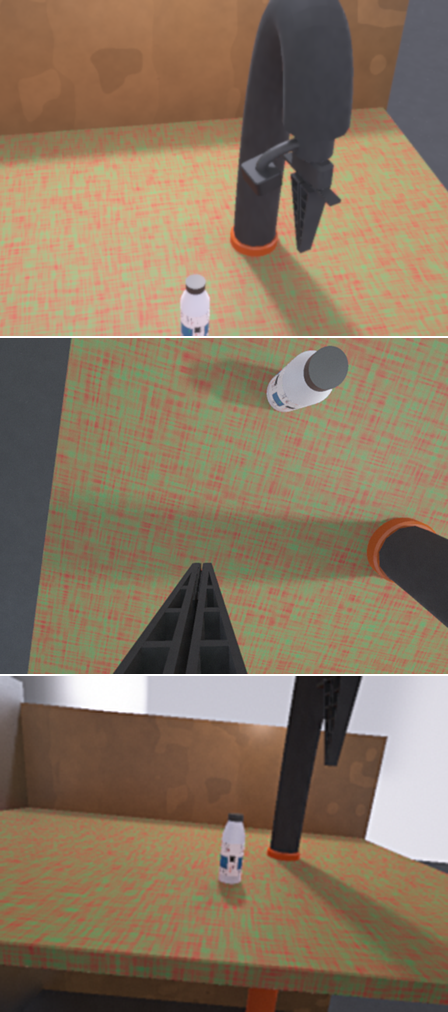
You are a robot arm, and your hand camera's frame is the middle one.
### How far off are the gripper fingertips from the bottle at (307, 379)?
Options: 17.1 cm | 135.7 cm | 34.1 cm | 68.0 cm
17.1 cm

